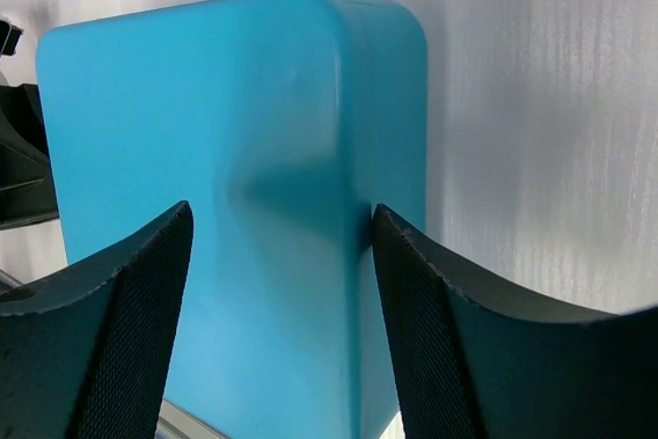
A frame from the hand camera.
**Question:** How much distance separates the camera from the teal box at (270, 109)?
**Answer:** Approximately 145 millimeters.

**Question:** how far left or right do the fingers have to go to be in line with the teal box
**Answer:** 3 millimeters to the left.

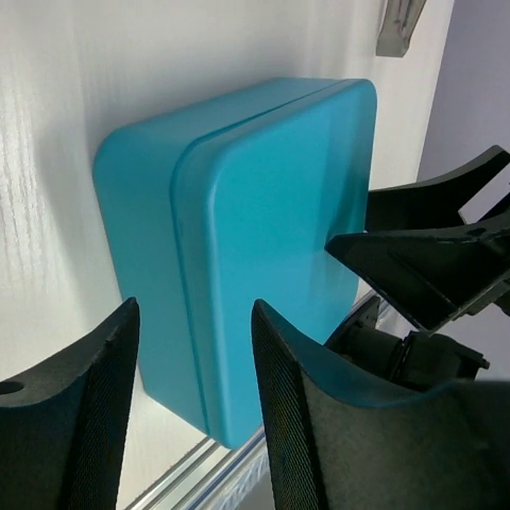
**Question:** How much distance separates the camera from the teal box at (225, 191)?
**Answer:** Approximately 165 millimeters.

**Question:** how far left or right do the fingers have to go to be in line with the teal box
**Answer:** 12 millimeters to the right.

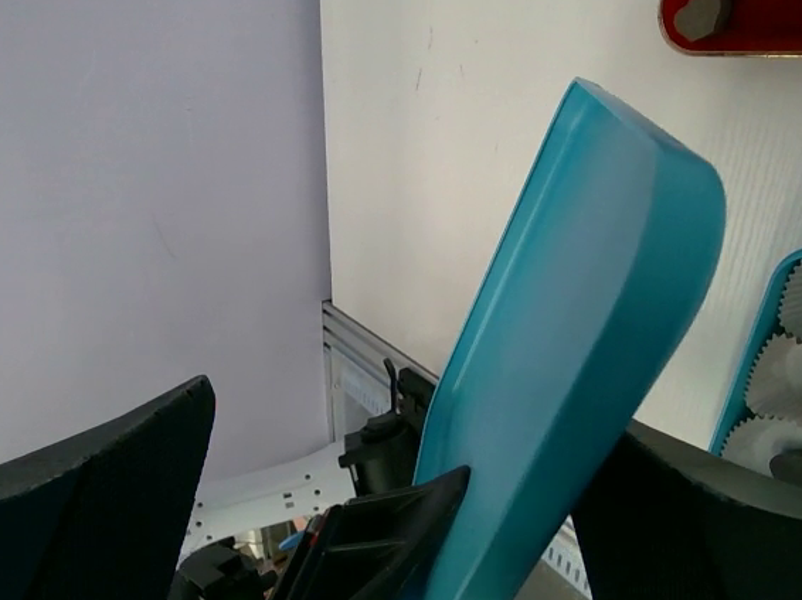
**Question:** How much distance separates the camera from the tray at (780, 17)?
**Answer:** Approximately 297 millimeters.

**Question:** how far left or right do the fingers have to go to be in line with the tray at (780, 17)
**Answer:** 212 millimeters to the right.

